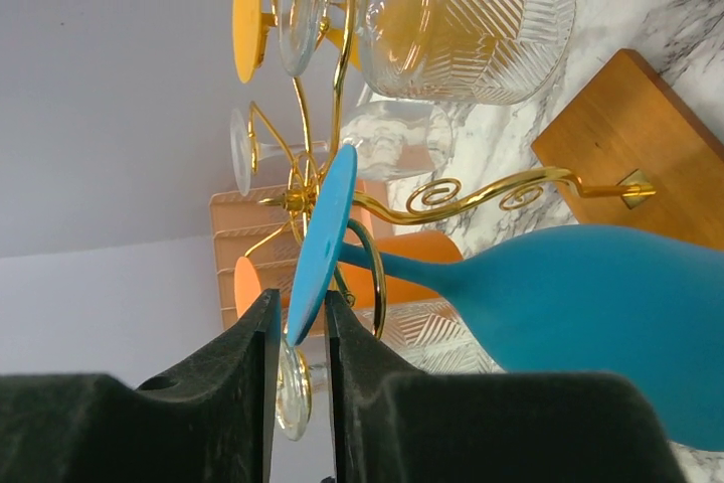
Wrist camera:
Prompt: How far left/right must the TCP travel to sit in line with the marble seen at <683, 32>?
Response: Right by 0.293 metres.

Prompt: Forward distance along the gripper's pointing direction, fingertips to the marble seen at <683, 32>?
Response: 0.266 metres.

